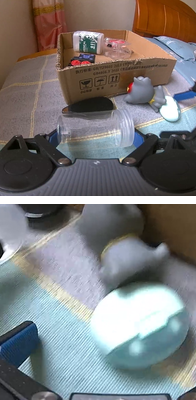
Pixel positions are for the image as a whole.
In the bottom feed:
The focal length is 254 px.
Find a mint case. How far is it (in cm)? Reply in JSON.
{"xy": [139, 329], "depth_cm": 11.9}
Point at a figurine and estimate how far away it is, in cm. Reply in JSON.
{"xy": [118, 223], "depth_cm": 15.7}
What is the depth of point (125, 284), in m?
0.153
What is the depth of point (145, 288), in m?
0.143
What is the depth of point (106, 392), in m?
0.132
